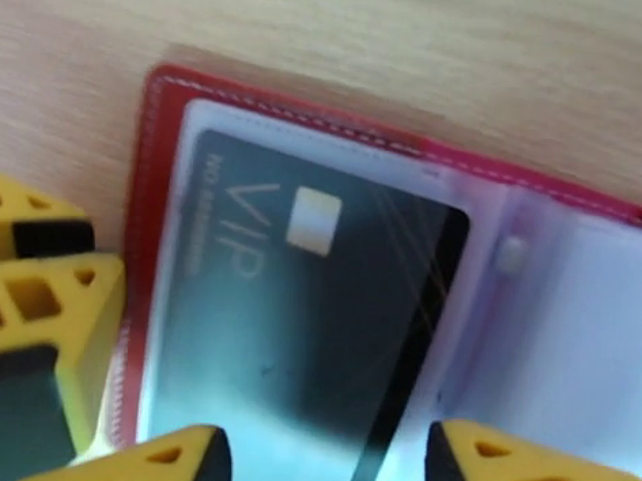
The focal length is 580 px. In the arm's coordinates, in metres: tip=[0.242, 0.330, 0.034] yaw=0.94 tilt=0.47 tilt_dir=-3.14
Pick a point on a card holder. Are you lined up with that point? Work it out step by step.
Card holder: pixel (580, 321)
Going straight down, the gripper lands at: (357, 406)
Error right in the image ≈ 0.041 m
Error up in the image ≈ 0.020 m
Image right, in the arm's axes = (cos(yaw), sin(yaw)) = (cos(0.94), sin(0.94)) = (0.590, 0.808)
Image up, in the arm's axes = (-sin(yaw), cos(yaw)) = (-0.808, 0.590)
Move = error right × image right + error up × image up = 0.041 × (0.590, 0.808) + 0.020 × (-0.808, 0.590) = (0.008, 0.045) m
Goal = tip + move = (0.242, 0.330) + (0.008, 0.045) = (0.250, 0.375) m
Distance to move = √(0.008² + 0.045²) = 0.046 m
Lined up (within 0.02 m)? 0.046 ≥ 0.02, so no
